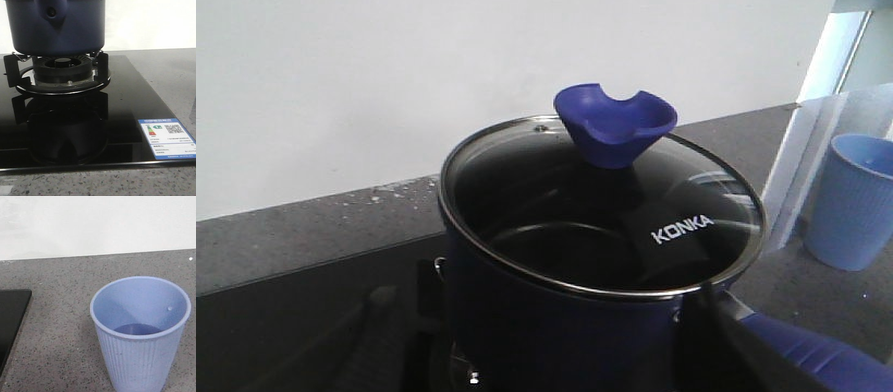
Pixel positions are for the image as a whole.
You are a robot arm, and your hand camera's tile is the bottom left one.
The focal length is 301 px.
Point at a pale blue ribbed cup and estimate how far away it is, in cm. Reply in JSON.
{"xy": [140, 336], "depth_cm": 22.9}
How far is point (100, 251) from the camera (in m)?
0.53
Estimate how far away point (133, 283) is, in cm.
28.2
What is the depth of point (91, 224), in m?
0.49
